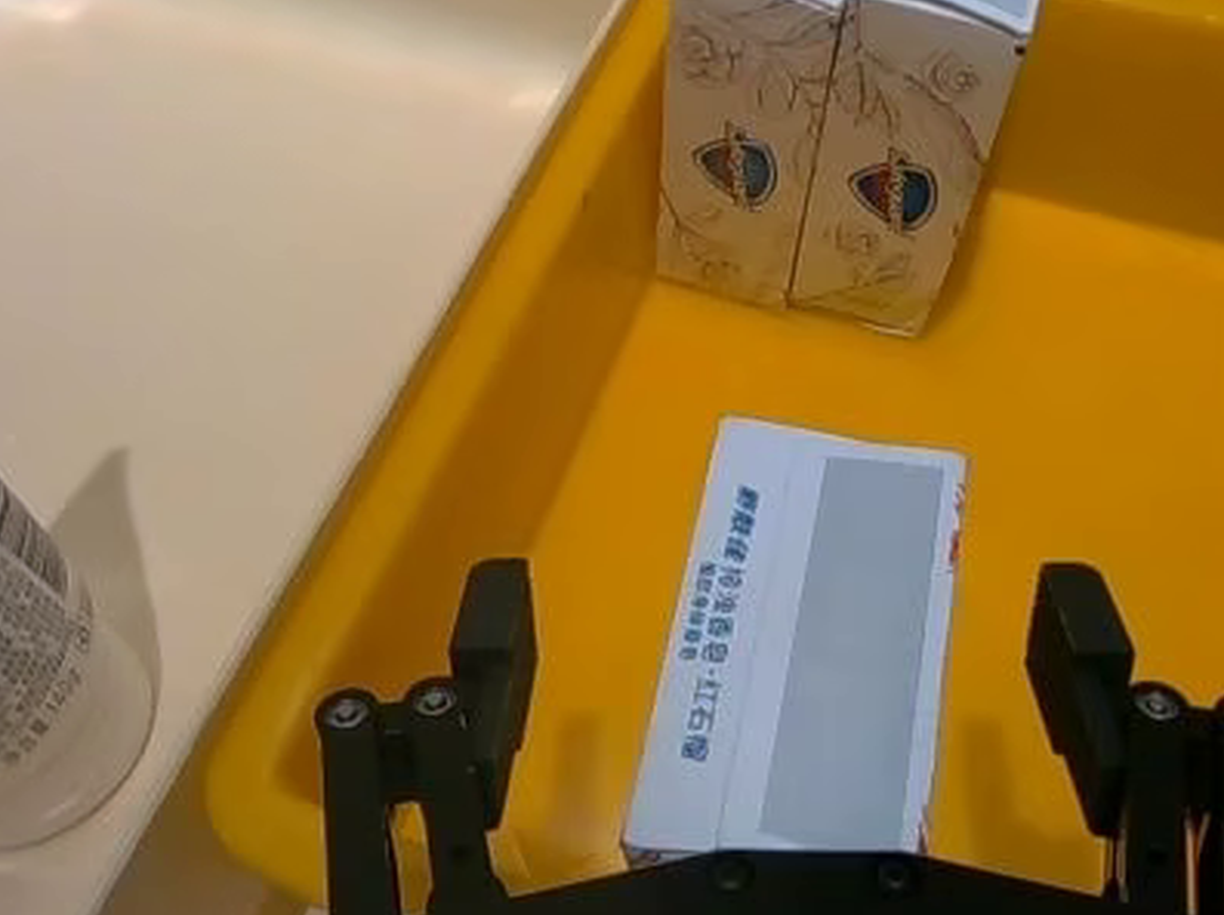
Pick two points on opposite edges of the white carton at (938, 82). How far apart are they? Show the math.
Physical size ≈ 3.3 cm
Edges: (840, 58), (1005, 99)
Size in pixels = sqrt((1005 - 840)^2 + (99 - 58)^2) = 170 px
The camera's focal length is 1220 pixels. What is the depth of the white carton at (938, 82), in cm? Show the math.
Depth = focal length * physical size / size in pixels = 1220 * 3.3 / 170 = 23.7 cm
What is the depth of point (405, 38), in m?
0.368
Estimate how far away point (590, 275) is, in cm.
26.2
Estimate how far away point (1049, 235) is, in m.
0.328
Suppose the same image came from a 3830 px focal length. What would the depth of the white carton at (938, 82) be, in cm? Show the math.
Depth = focal length * physical size / size in pixels = 3830 * 3.3 / 170 = 74.3 cm
